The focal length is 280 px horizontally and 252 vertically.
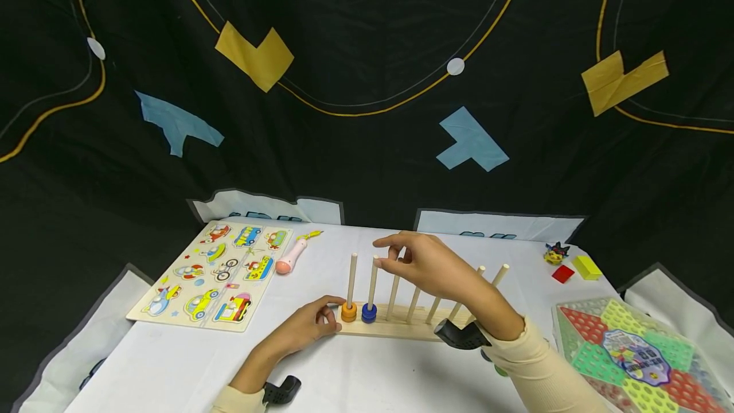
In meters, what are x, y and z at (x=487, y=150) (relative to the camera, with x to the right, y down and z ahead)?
(0.226, -0.123, 0.558)

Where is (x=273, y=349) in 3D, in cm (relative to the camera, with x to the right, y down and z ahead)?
(-14.7, 23.3, 40.6)

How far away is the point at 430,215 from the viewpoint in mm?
716

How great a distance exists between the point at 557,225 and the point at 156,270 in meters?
0.941

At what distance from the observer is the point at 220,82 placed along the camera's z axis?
0.460m

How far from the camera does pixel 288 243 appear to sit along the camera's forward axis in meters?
0.688

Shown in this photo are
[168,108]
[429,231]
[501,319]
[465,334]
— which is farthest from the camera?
[429,231]

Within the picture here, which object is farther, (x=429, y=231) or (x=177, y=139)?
(x=429, y=231)

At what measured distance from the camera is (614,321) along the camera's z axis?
0.564 metres

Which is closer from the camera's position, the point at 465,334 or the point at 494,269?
the point at 465,334

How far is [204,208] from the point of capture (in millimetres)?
683

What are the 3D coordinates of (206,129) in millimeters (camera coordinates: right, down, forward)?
(-329, -166, 543)

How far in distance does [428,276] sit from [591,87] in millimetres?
449

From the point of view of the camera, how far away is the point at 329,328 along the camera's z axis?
1.629 feet

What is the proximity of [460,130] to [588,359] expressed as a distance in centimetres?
52.1

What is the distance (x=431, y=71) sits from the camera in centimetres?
45.6

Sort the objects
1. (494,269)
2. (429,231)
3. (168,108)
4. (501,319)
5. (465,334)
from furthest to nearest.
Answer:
(429,231) → (494,269) → (168,108) → (465,334) → (501,319)

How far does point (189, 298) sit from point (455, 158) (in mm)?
615

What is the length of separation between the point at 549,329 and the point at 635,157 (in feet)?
1.376

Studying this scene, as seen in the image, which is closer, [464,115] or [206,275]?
[464,115]

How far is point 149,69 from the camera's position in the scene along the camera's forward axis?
18.38 inches

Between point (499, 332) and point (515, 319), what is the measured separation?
24 millimetres

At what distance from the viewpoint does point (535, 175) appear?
604 millimetres
